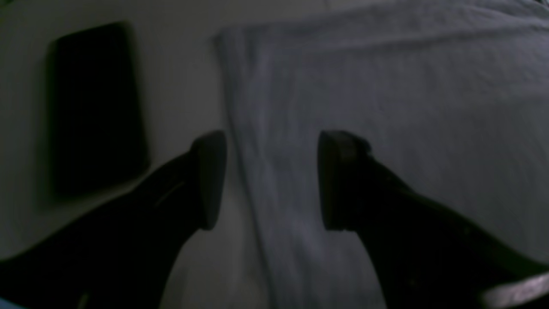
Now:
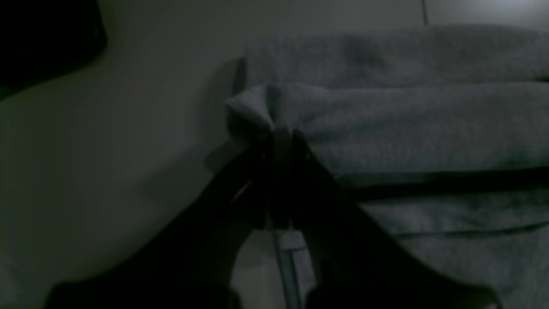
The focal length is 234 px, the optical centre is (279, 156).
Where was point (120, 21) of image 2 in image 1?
[155, 141]
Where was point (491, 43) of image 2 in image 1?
[403, 141]
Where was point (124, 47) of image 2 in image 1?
[156, 158]
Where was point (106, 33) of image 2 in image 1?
[145, 149]
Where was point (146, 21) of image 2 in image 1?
[172, 140]
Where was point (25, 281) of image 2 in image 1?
out of view
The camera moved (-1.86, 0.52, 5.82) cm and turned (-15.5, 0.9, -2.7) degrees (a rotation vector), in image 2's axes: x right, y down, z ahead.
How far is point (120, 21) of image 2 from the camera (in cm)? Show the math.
Same point in image 1: (155, 141)
Lens distortion: small
Without the rotation = (155, 141) rotated by (15.5, -0.9, 2.7) degrees = (145, 68)
Parallax in y = 68 − 21 = 47 px
Pixels from centre = 68 − 156 = -88 px
Depth = (focal length × move down − pixels from centre × move ahead) ÷ parallax = (234 × 0.52 − (-88) × 5.82) ÷ 47 = (121.68 − (-512.16)) ÷ 47 = 633.84 ÷ 47 = 13.5 cm
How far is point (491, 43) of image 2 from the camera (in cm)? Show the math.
Same point in image 1: (403, 141)
Lens distortion: small
Without the rotation = (403, 141) rotated by (15.5, -0.9, 2.7) degrees = (407, 81)
Parallax in x = 407 − 491 = -84 px
Pixels from centre = 407 − 279 = 128 px
Depth = (focal length × move right − pixels from centre × move ahead) ÷ parallax = (234 × (-1.86) − 128 × 5.82) ÷ (-84) = (-435.24 − 744.96) ÷ (-84) = -1180.2 ÷ (-84) = 14.1 cm
